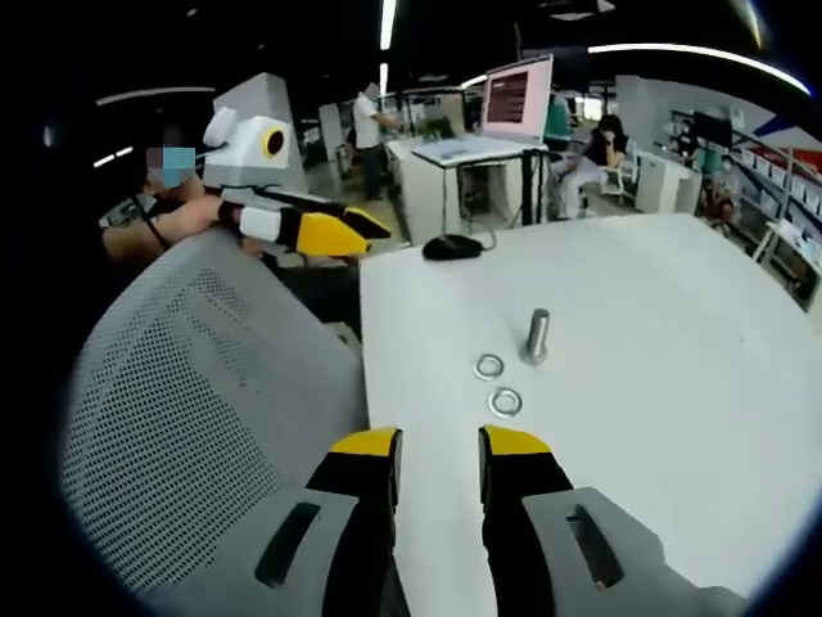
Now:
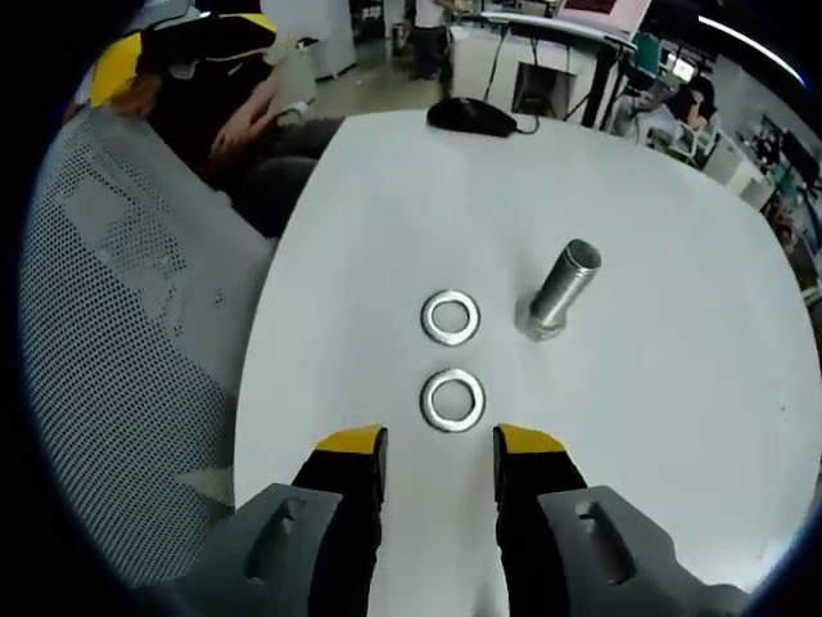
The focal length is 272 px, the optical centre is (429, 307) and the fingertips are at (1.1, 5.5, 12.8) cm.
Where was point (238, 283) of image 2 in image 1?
[345, 379]
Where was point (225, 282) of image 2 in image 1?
[336, 377]
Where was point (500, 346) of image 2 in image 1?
[518, 372]
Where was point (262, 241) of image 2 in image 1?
[351, 352]
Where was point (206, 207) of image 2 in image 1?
[307, 324]
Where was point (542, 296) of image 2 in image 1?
[530, 340]
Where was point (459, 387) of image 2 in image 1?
[506, 397]
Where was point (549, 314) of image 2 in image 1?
[536, 348]
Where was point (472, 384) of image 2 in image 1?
[511, 393]
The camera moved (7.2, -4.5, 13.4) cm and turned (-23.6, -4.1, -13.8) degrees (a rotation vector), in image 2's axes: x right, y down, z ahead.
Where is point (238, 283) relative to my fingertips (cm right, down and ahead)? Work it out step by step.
Same point in image 1: (345, 379)
Lens distortion: too large to triangulate
Depth: about 17.5 cm
Right of the camera: about -15.0 cm
Down from the camera: about -1.9 cm
From the fingertips = (right, down, depth) - fingertips = (-15.0, -1.9, 17.5) - (1.1, 5.5, 12.8) = (-16.1, -7.4, 4.7) cm
Between the fingers? no
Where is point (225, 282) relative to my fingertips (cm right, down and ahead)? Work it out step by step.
Same point in image 1: (336, 377)
Lens distortion: too large to triangulate
Depth: about 16.4 cm
Right of the camera: about -15.5 cm
Down from the camera: about -1.9 cm
From the fingertips = (right, down, depth) - fingertips = (-15.5, -1.9, 16.4) - (1.1, 5.5, 12.8) = (-16.6, -7.4, 3.6) cm
Between the fingers? no
